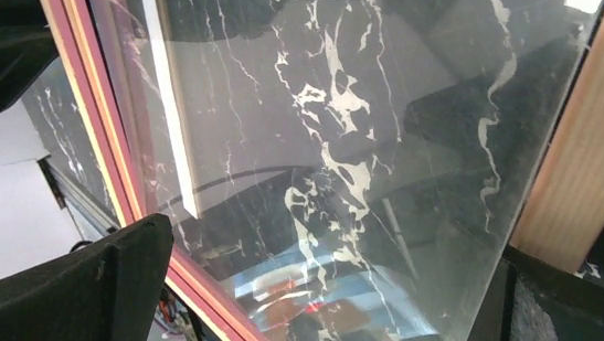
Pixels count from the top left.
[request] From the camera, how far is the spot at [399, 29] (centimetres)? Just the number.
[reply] 14.8
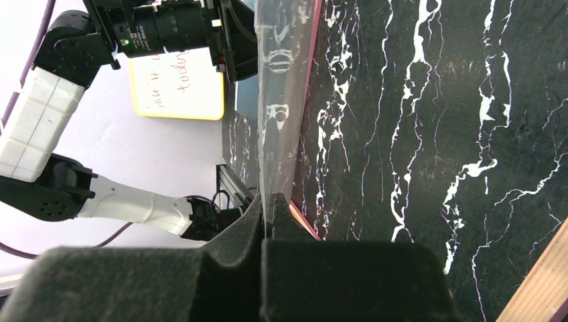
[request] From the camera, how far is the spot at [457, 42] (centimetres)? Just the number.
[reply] 19.4
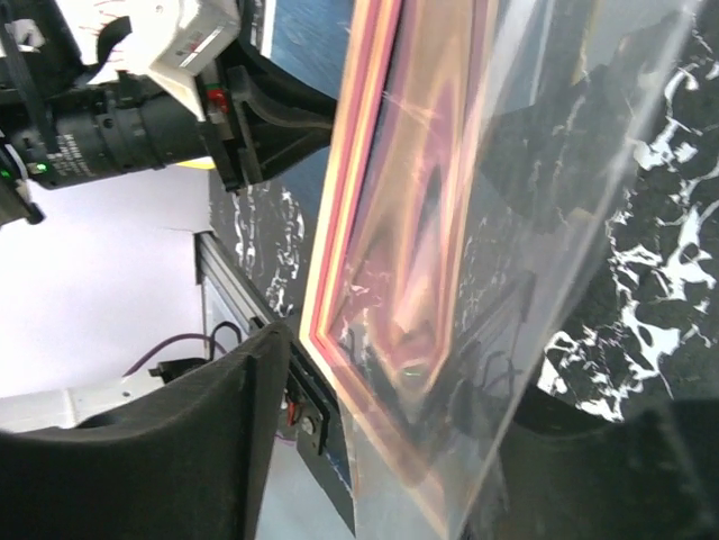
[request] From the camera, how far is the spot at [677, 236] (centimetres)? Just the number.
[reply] 19.7
